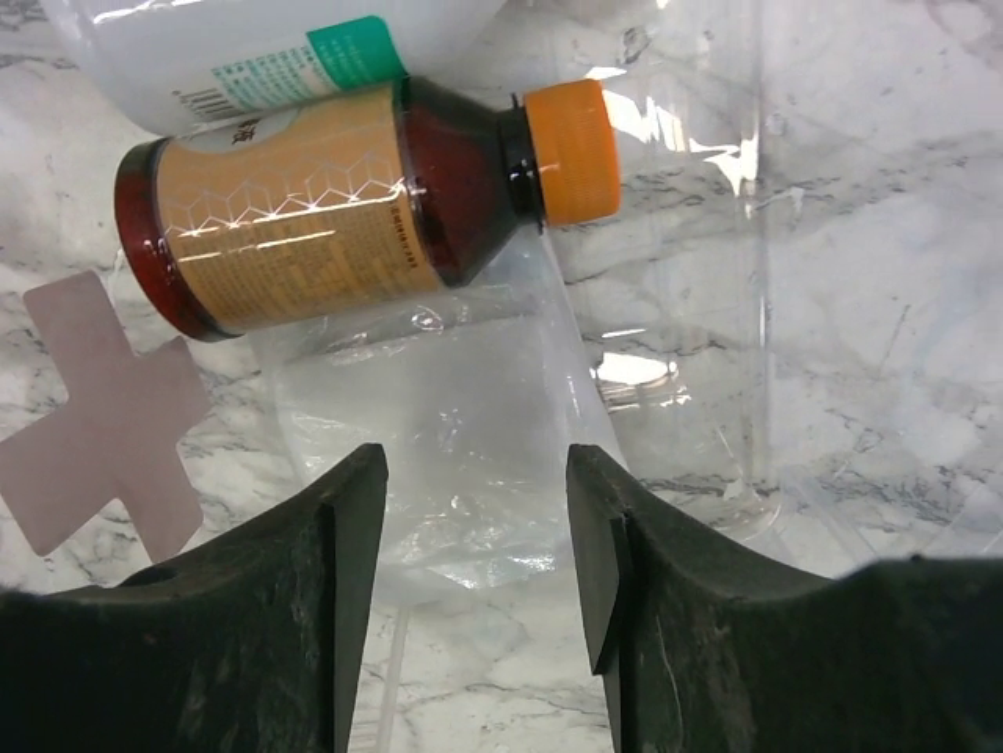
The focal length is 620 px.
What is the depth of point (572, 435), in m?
0.189
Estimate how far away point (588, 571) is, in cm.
11.6
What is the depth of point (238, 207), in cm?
11.7
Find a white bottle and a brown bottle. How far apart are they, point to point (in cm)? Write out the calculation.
White bottle: pixel (182, 63), depth ≈ 10.9 cm
Brown bottle: pixel (384, 192), depth ≈ 11.5 cm
Offset in the image plane ≈ 4.1 cm
Depth offset = 11.5 - 10.9 = 0.6 cm
Total distance = sqrt(offset in the image plane^2 + depth offset^2) = sqrt(4.1^2 + 0.6^2) = 4.1 cm
